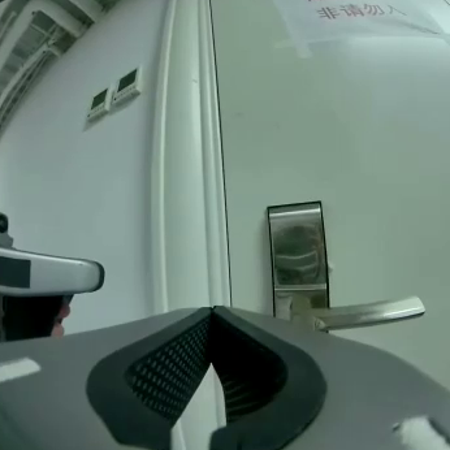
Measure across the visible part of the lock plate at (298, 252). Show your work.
True size ≈ 6.7 cm
Edge pixels: (271, 261), (326, 258)
Size in pixels = sqrt((326 - 271)^2 + (261 - 258)^2) = 55 px
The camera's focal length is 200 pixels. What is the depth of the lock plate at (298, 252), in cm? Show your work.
Distance from the camera = focal length * true size / size in pixels = 200 * 6.7 / 55 = 24.4 cm
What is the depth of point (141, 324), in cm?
8.0
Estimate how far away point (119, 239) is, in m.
0.36
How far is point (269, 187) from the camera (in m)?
0.26
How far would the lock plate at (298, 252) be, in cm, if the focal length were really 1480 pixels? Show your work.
Distance from the camera = focal length * true size / size in pixels = 1480 * 6.7 / 55 = 180.3 cm
